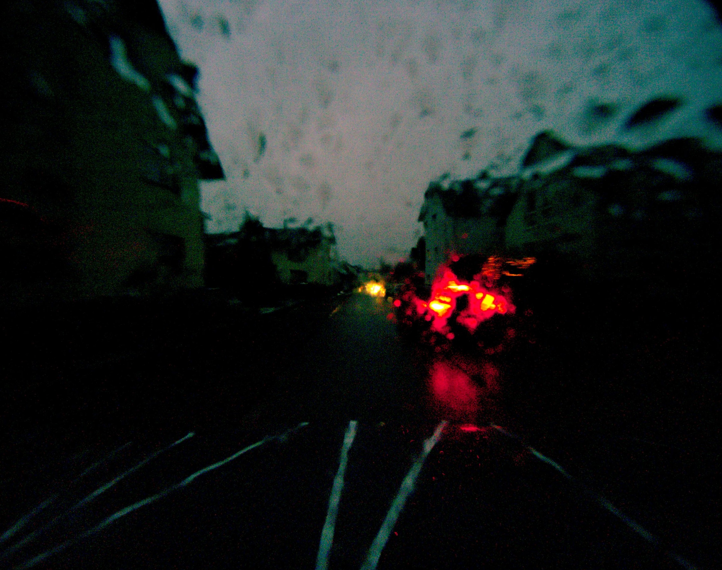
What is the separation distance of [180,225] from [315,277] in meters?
20.9

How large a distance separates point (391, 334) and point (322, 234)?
1003 inches

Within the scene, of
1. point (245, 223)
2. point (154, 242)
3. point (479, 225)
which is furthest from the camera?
point (479, 225)

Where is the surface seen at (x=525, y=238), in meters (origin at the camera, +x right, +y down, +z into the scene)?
(10.09, -2.84, 16.78)

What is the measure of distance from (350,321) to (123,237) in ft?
26.4

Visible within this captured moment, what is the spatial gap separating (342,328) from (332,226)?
91.5 ft

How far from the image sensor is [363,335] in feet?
28.0

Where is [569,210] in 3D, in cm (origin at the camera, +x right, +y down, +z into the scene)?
(983, -352, 1299)

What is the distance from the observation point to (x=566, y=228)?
13202 millimetres

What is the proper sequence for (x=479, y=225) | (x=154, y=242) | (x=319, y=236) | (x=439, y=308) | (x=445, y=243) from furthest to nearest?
(x=319, y=236) → (x=445, y=243) → (x=479, y=225) → (x=154, y=242) → (x=439, y=308)

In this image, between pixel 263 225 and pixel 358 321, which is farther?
pixel 263 225

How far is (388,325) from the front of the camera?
1015 cm

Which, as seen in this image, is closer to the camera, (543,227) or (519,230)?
(543,227)

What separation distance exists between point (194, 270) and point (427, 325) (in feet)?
31.4

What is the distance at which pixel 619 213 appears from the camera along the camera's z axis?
37.5 ft

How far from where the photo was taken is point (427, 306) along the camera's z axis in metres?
7.16

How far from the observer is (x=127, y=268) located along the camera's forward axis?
287 inches

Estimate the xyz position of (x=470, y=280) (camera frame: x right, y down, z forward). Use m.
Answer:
(6.80, -0.25, 16.86)

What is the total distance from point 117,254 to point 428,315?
8.33 meters

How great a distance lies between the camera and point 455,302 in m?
6.80

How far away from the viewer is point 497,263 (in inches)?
509

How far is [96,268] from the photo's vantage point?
6271mm

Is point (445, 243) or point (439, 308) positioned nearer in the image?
point (439, 308)
